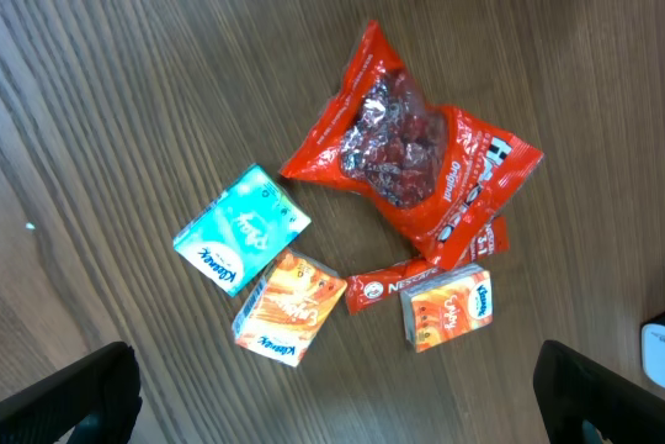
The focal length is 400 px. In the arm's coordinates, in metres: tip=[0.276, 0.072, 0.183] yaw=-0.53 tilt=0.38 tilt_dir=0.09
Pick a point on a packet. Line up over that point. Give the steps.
Packet: at (299, 289)
Spot straight below the gripper: (252, 215)
Gap right in the image ≈ 0.030 m
Gap up in the image ≈ -0.055 m
Image right, in the arm's axes = (cos(yaw), sin(yaw)) = (cos(-0.53), sin(-0.53)) = (0.863, -0.506)
Image up, in the arm's axes = (-sin(yaw), cos(yaw)) = (0.506, 0.863)
Move = gap right × image right + gap up × image up = 0.030 × (0.863, -0.506) + (-0.055) × (0.506, 0.863) = (-0.002, -0.063) m
Goal = tip + move = (0.276, 0.072) + (-0.002, -0.063) = (0.274, 0.009) m
Distance to move = √((-0.002)² + (-0.063)²) = 0.063 m
Lined up before the move (within 0.02 m)? 0.063 ≥ 0.02, so no
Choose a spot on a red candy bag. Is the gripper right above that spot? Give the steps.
Red candy bag: at (405, 152)
Spot straight below the gripper: (252, 215)
Gap right in the image ≈ 0.102 m
Gap up in the image ≈ 0.038 m
Image right, in the arm's axes = (cos(yaw), sin(yaw)) = (cos(-0.53), sin(-0.53)) = (0.863, -0.506)
Image up, in the arm's axes = (-sin(yaw), cos(yaw)) = (0.506, 0.863)
Move = gap right × image right + gap up × image up = 0.102 × (0.863, -0.506) + 0.038 × (0.506, 0.863) = (0.107, -0.019) m
Goal = tip + move = (0.276, 0.072) + (0.107, -0.019) = (0.383, 0.053) m
Distance to move = √(0.107² + (-0.019)²) = 0.109 m
Lined up (within 0.02 m)? 0.109 ≥ 0.02, so no
